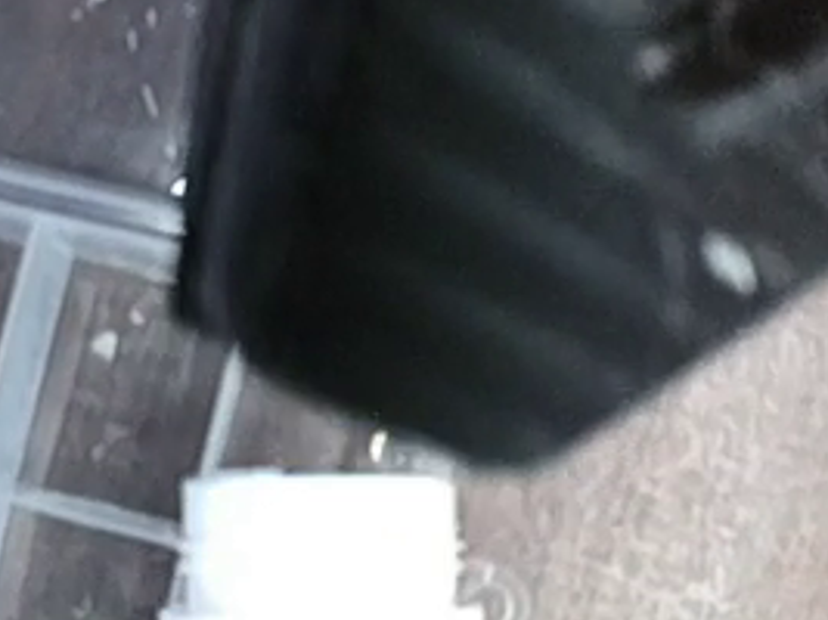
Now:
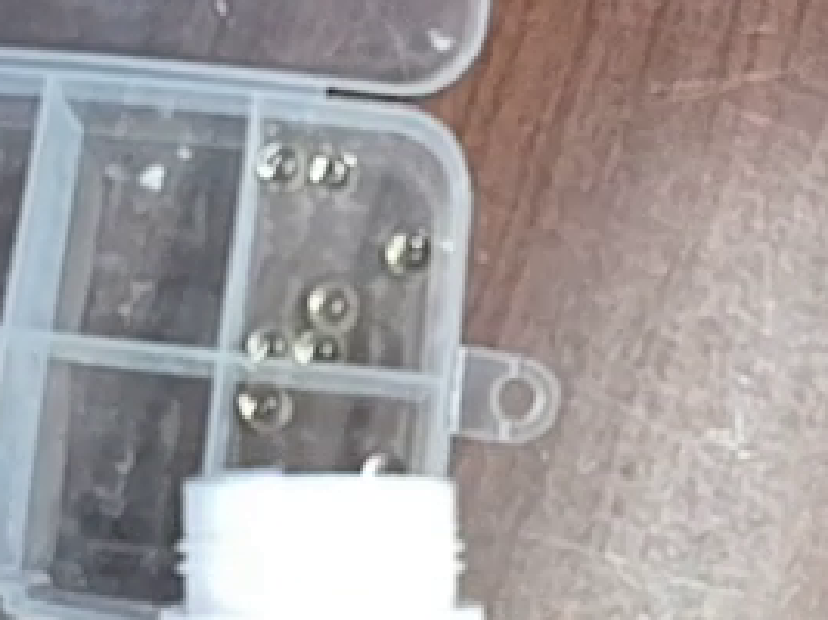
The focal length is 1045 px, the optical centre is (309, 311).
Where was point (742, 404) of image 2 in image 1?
[723, 556]
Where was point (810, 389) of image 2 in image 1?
[794, 534]
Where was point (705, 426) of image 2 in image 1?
[684, 581]
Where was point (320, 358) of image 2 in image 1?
hidden
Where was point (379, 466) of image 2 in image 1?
out of view
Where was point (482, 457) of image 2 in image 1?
out of view
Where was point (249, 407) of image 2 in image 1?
hidden
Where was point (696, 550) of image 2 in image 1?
out of view
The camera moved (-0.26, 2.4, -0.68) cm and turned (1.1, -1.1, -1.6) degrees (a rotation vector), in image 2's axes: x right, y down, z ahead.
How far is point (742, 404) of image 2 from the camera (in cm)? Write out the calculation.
Same point in image 1: (723, 556)
Lens distortion: too large to triangulate
Estimated depth ≈ 13.4 cm
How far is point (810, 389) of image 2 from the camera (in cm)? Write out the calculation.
Same point in image 1: (794, 534)
Lens distortion: too large to triangulate
Estimated depth ≈ 13.5 cm
